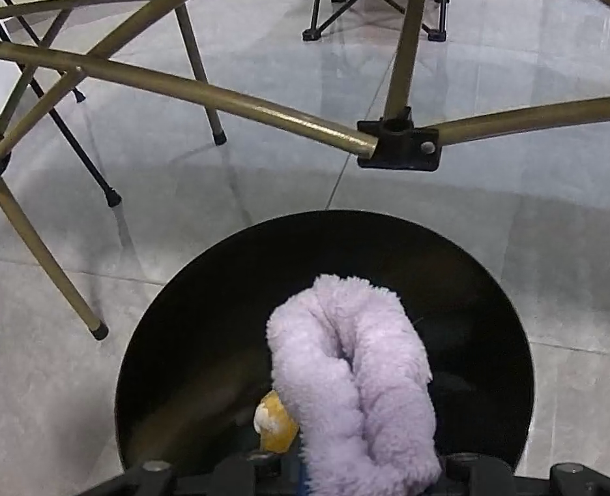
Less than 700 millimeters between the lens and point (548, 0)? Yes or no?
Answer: No
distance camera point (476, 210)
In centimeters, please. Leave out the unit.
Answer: 65.5
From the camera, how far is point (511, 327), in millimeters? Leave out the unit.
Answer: 227
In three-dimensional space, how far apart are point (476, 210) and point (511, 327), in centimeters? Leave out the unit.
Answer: 46.0
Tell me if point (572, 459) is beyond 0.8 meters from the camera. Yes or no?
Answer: No
